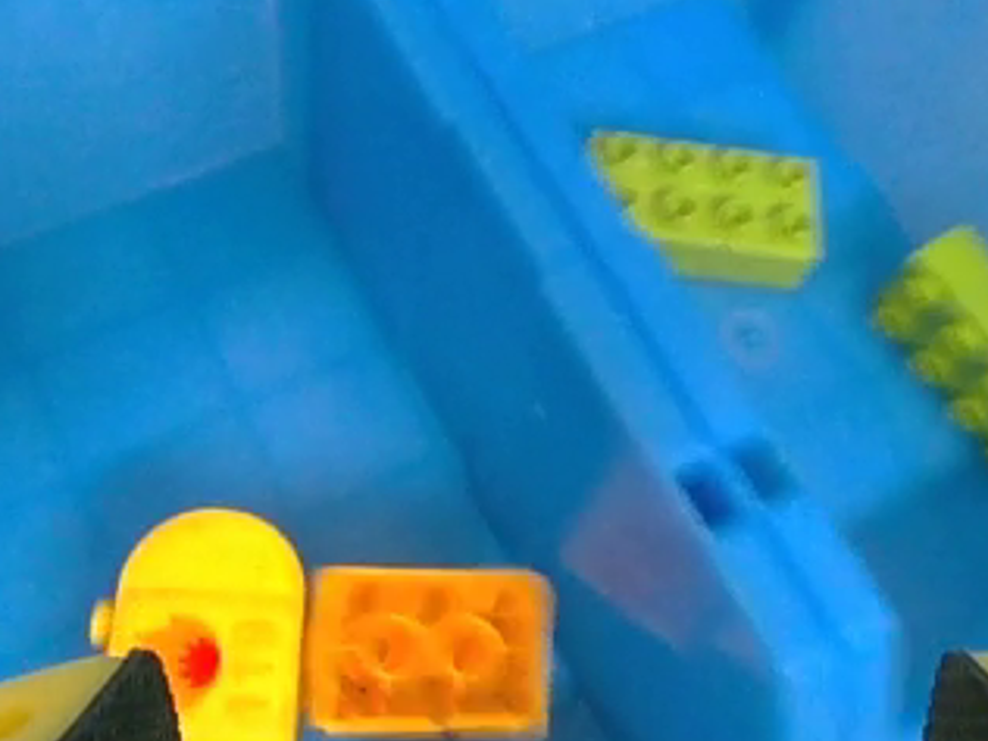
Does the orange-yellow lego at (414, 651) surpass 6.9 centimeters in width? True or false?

false

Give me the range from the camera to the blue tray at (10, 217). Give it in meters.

0.308 meters

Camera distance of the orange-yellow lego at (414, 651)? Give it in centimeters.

25.7 centimeters

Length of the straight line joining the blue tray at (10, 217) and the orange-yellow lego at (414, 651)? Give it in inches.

5.9 inches

